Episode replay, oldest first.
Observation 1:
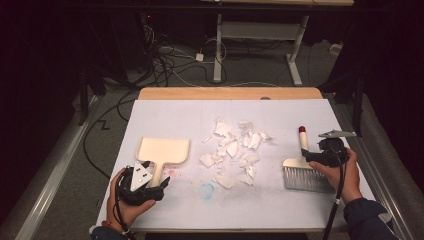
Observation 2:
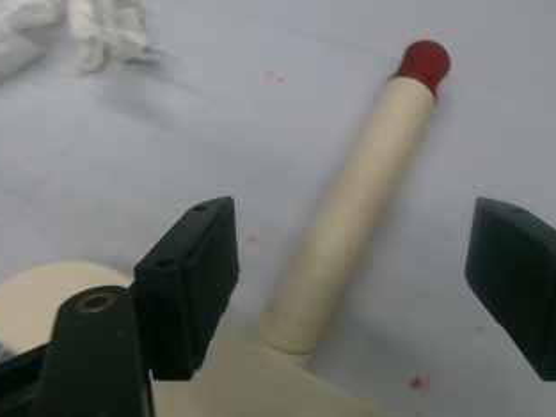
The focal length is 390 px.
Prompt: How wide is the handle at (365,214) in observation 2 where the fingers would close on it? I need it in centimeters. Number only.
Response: 2.4

